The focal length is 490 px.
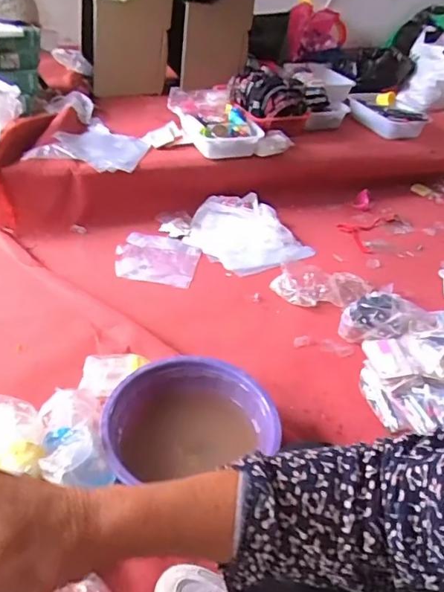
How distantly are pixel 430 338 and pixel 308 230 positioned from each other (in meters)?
0.613

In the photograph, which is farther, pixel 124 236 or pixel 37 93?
pixel 37 93

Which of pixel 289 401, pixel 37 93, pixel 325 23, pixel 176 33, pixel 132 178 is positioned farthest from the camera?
pixel 325 23

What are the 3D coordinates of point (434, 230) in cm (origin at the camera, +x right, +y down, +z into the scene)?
(72.4, -22.4, 164.8)

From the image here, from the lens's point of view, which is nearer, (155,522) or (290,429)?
(155,522)

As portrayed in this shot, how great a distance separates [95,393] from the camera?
3.000 ft

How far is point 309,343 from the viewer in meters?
1.142

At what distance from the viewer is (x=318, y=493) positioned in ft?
0.995

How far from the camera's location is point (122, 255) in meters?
1.315

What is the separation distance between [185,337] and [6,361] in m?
0.370

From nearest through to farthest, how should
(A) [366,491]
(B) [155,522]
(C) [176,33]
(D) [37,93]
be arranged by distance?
(B) [155,522] → (A) [366,491] → (D) [37,93] → (C) [176,33]

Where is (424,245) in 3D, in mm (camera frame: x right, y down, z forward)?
(646, -163, 1547)

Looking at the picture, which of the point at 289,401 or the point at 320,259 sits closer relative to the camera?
the point at 289,401

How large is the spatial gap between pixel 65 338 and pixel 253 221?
0.692m

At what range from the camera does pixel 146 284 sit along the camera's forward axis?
4.149ft

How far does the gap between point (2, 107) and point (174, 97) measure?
51.0 cm

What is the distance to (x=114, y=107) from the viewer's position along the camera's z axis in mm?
1609

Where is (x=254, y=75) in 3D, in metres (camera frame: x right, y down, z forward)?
(0.109, -0.732, 1.621)

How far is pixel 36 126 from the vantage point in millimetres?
1472

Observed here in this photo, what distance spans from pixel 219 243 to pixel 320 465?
1127 mm

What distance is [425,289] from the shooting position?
1410 mm

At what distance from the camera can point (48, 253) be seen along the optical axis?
4.188 ft

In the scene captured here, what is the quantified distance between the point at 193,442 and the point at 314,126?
1200 mm
